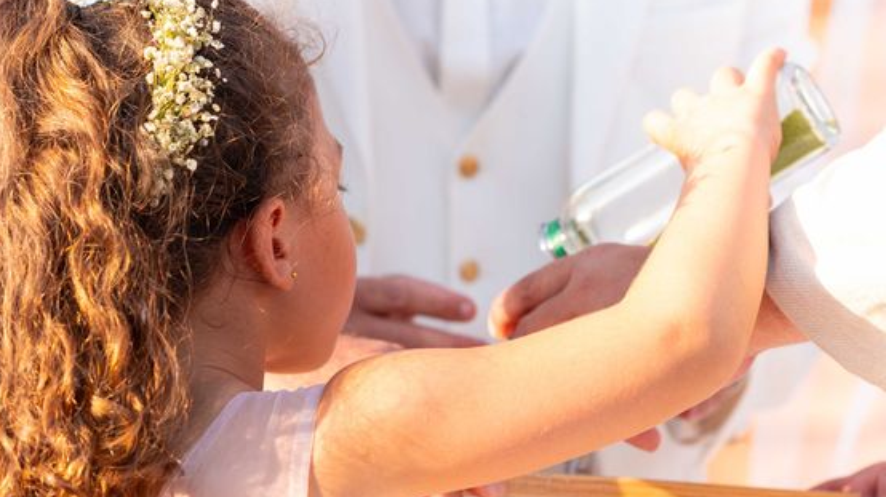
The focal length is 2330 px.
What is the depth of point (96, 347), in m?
1.143
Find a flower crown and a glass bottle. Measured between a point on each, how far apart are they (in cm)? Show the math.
Flower crown: at (165, 48), depth ~ 117.7 cm
Glass bottle: at (661, 174), depth ~ 158.1 cm
Offset across the image ~ 30.3 cm
Depth offset = 158.1 - 117.7 = 40.4 cm
Total distance = sqrt(offset across the image**2 + depth offset**2) = sqrt(30.3**2 + 40.4**2) = 50.5 cm
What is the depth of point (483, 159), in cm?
168.3
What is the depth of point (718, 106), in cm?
129.9
